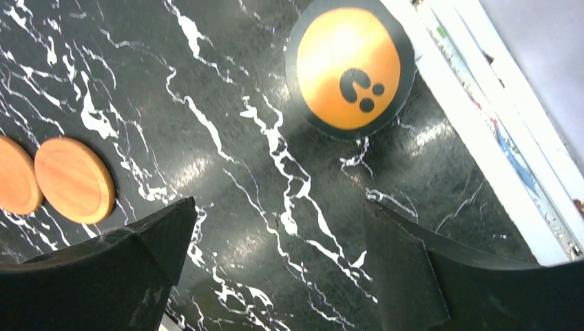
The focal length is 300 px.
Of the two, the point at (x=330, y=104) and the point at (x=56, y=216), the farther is the point at (x=56, y=216).
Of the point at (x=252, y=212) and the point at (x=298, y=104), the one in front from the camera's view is the point at (x=298, y=104).
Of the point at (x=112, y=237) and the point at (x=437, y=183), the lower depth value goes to the point at (x=112, y=237).
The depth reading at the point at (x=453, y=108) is 18.7 cm.
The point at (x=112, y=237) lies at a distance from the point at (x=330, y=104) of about 15.3 cm.
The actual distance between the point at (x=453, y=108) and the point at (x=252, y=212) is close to 16.8 cm.
